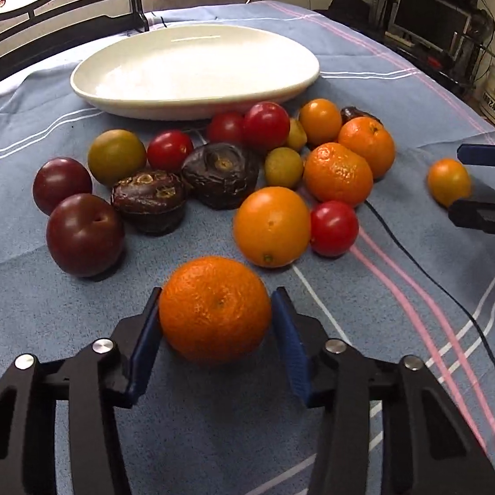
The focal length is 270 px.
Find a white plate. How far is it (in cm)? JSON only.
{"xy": [183, 71], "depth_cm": 26.2}
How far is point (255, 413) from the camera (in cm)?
9.5
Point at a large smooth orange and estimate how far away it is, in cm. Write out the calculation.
Position in the image: (272, 221)
Opposite edges: (272, 187), (272, 267)
Size in pixels = 267 - 187 = 80 px
Actual size ≈ 3.8 cm
Distance from the camera = focal length · actual size / size in pixels = 270 · 3.8 / 80 = 12.8 cm
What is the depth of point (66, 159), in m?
0.145
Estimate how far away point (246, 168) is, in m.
0.154
